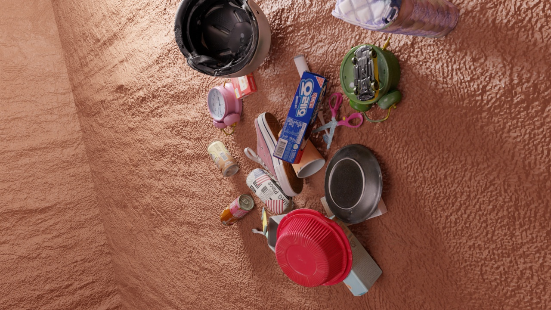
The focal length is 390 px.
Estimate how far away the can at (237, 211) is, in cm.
126.6
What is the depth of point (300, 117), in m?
0.87
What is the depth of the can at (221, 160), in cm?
126.3
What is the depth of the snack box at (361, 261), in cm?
90.7
